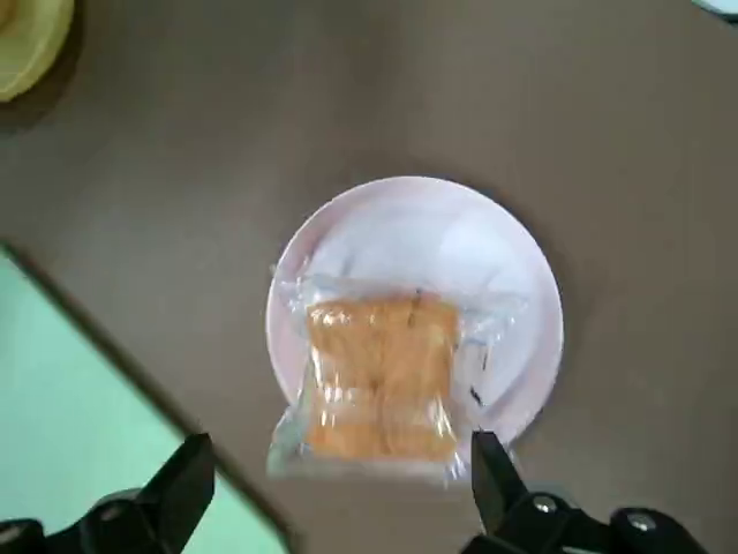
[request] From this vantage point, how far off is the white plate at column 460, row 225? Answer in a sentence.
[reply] Along the camera's viewing axis, the white plate at column 460, row 225 is 286 mm out.
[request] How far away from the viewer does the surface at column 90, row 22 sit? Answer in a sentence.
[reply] From the viewpoint of this photo, the surface at column 90, row 22 is 338 mm away.
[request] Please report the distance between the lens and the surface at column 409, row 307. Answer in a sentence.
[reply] The surface at column 409, row 307 appears at a camera distance of 218 mm.
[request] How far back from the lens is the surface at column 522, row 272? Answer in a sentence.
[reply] From the lens, the surface at column 522, row 272 is about 276 mm away.
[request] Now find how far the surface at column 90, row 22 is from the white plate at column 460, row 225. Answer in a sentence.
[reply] The Euclidean distance from the white plate at column 460, row 225 to the surface at column 90, row 22 measures 320 mm.
